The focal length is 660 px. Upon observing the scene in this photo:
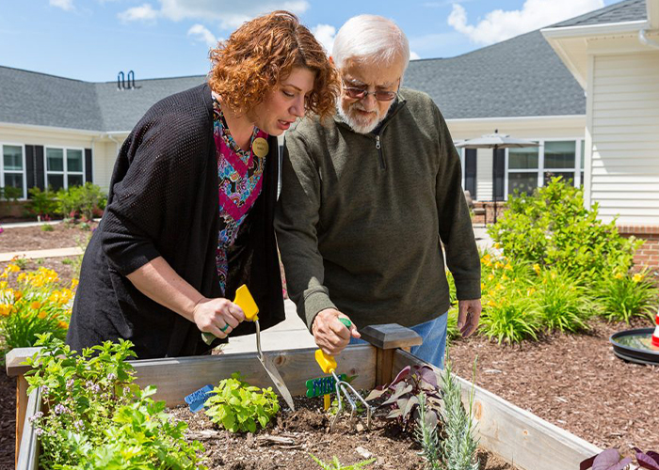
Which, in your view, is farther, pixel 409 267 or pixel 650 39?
pixel 650 39

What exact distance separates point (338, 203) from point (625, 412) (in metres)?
2.55

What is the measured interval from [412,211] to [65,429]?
124 cm

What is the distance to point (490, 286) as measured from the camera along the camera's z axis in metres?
5.72

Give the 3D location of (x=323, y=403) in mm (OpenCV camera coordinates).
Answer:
(-17, 463, 1804)

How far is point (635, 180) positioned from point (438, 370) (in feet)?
23.5

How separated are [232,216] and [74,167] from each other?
19.3 metres

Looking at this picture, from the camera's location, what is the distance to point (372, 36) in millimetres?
1906

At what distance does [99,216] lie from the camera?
17141 mm

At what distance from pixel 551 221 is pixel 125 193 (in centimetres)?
570

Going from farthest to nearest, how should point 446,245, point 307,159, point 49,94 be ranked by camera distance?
1. point 49,94
2. point 446,245
3. point 307,159

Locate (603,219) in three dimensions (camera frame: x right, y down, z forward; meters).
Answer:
(3.34, -0.19, 8.00)

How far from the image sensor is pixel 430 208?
221 centimetres

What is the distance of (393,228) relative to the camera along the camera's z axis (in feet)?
6.91

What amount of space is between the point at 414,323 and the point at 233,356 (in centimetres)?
72

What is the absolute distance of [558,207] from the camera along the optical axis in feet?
21.5

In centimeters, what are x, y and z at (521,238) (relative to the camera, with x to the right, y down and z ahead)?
(189, 3, 648)

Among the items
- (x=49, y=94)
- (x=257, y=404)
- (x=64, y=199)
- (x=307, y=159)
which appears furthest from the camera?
(x=49, y=94)

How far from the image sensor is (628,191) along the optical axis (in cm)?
793

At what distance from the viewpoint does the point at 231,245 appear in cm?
194

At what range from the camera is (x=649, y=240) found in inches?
301

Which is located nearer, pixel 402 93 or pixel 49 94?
pixel 402 93

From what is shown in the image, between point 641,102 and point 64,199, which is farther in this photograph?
point 64,199
